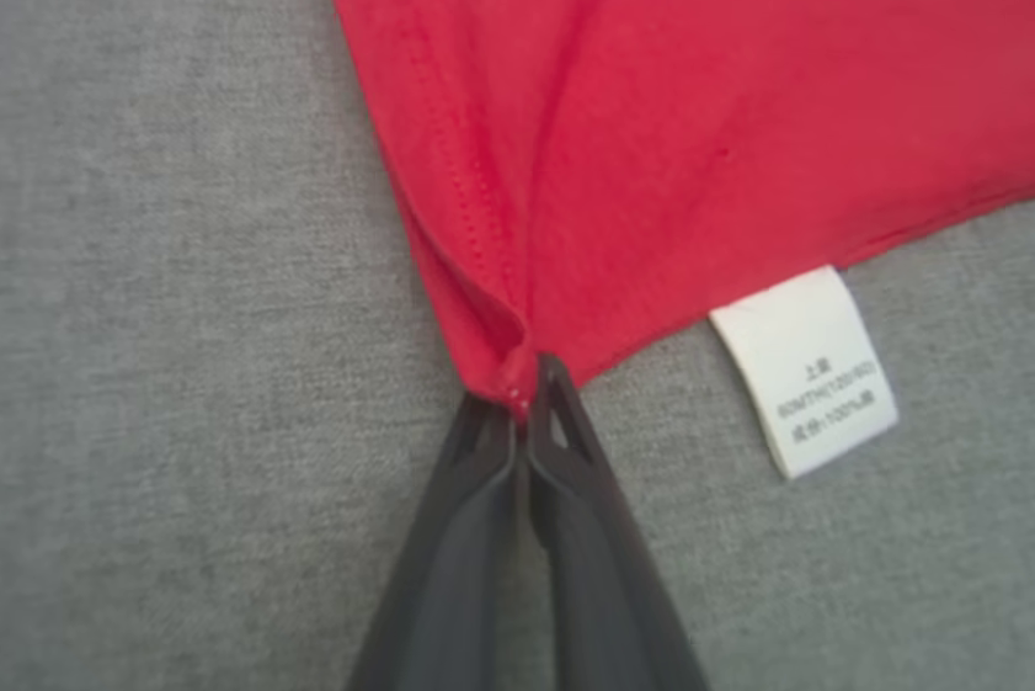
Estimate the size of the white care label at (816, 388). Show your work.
Actual size ~ 3.1 cm
Opposite edges: (771, 287), (846, 453)
Size in the image = sqrt((846 - 771)**2 + (453 - 287)**2) = 182 px
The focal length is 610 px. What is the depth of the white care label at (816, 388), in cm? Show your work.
Distance from the camera = focal length * actual size / size in the image = 610 * 3.1 / 182 = 10.4 cm
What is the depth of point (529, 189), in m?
0.108
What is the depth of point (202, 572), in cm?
8.0
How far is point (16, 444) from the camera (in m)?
0.082
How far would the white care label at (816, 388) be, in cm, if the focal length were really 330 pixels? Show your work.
Distance from the camera = focal length * actual size / size in the image = 330 * 3.1 / 182 = 5.6 cm
